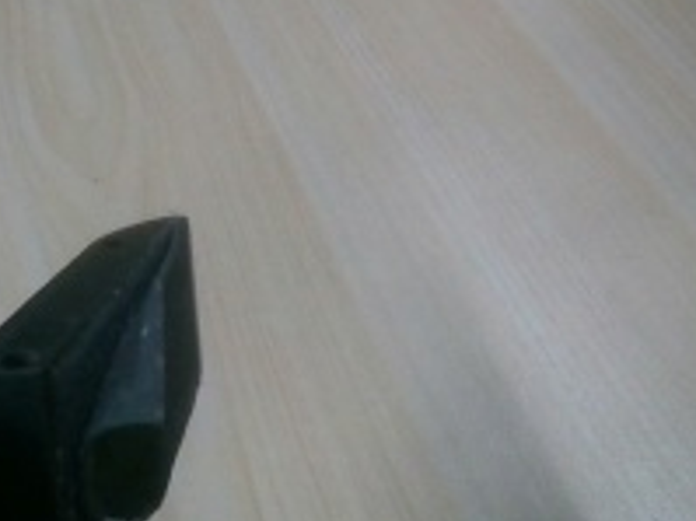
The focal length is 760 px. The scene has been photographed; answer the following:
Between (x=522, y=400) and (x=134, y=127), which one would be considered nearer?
(x=522, y=400)

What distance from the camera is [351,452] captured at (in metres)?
0.163

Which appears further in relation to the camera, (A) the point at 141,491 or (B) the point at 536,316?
(B) the point at 536,316

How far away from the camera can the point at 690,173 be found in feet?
0.620

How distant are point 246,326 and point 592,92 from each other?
0.114m

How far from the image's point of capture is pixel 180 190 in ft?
0.674

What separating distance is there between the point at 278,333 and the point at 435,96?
0.272 ft

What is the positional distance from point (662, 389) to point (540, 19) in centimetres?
12.1

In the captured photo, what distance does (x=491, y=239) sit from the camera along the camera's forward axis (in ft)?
0.611

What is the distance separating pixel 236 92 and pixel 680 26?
0.439 ft

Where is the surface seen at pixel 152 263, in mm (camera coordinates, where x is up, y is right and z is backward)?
(0, -21, -86)

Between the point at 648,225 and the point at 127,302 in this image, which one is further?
the point at 648,225

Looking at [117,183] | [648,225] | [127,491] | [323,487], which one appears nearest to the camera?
[127,491]

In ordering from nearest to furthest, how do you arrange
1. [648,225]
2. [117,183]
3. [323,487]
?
[323,487]
[648,225]
[117,183]

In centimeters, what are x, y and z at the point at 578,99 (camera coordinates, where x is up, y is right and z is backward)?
(4.5, 6.5, -20.6)

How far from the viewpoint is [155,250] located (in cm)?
8.8

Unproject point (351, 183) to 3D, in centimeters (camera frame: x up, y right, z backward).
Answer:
(2.0, 0.1, -20.0)

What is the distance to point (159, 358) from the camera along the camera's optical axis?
82 millimetres

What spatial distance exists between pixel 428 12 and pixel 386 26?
14mm

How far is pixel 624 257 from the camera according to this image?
179mm

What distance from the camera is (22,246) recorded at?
0.202 meters

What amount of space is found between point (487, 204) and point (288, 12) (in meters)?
0.097

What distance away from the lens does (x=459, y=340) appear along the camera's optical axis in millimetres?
173
